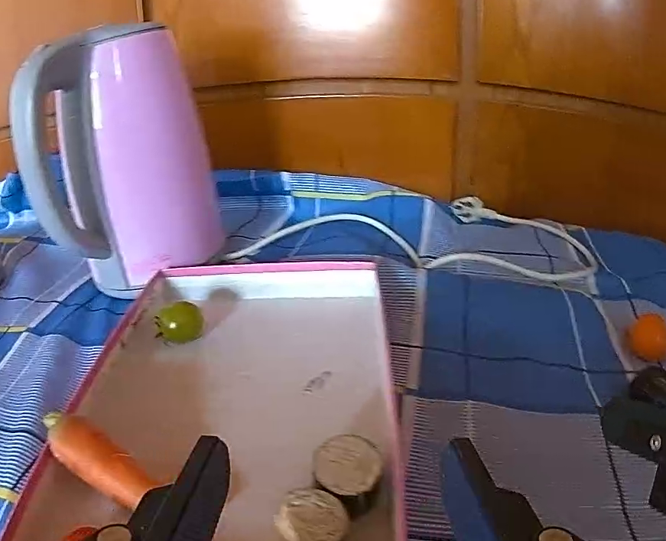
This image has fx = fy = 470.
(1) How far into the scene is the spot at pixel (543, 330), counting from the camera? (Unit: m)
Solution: 0.335 m.
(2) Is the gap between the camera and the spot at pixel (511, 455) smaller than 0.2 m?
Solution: No.
